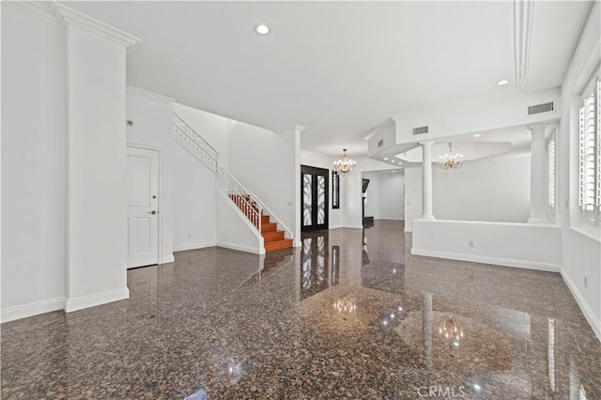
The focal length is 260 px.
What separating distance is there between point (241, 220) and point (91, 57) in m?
4.13

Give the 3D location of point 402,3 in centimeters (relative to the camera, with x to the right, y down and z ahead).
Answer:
(99, -191, 257)

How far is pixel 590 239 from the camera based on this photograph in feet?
8.72

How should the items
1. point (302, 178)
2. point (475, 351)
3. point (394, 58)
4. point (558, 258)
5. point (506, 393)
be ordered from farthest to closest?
point (302, 178)
point (558, 258)
point (394, 58)
point (475, 351)
point (506, 393)

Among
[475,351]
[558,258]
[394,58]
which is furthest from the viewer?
[558,258]

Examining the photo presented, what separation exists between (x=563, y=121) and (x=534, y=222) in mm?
1795

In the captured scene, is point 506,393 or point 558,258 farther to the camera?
point 558,258

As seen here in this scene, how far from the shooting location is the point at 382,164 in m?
10.9

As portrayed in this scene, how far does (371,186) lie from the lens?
51.7 ft

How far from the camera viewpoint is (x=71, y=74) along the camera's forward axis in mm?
2898

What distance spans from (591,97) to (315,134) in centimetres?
558

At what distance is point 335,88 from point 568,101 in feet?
10.5

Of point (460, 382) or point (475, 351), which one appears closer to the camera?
point (460, 382)

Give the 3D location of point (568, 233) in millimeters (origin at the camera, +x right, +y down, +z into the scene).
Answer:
(3752, 467, 3707)

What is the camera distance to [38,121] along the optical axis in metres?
2.87

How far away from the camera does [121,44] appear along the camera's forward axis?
3.21 m

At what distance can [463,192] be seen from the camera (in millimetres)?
9883

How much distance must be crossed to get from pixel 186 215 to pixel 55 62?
401 centimetres

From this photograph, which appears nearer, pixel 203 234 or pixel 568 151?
pixel 568 151

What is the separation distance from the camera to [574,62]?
3256 millimetres

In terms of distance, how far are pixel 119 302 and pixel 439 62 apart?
5.13 metres

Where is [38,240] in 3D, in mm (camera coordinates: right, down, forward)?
(-2816, 440, 2852)

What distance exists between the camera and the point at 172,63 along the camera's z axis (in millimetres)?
3734
